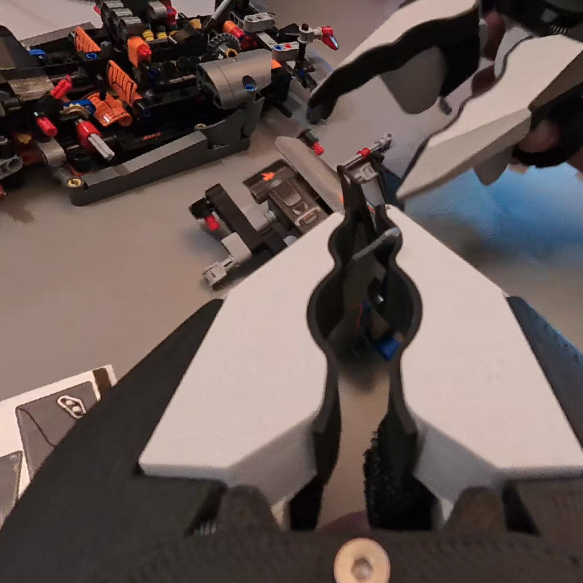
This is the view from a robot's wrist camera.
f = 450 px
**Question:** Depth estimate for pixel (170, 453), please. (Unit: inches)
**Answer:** 2.8in

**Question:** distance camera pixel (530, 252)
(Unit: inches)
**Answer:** 10.7in

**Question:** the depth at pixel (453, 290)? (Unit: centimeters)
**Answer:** 9.2cm

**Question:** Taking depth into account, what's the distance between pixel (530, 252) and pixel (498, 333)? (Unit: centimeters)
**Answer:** 22.7cm

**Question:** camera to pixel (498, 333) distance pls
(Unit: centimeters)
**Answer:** 8.1cm

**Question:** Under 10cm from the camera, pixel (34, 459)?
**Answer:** nope

